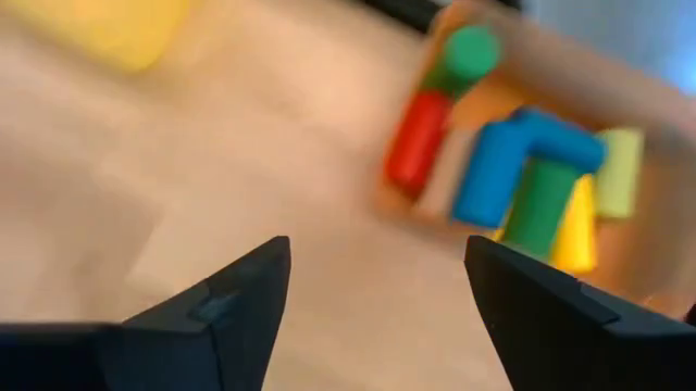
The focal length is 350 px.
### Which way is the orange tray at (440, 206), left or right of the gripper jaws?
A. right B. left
A

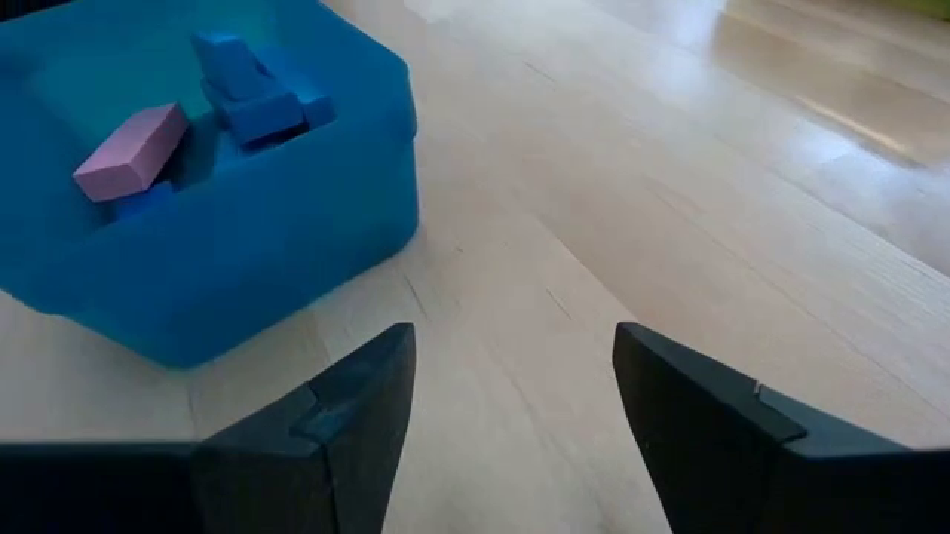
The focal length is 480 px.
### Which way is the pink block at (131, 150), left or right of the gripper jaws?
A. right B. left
B

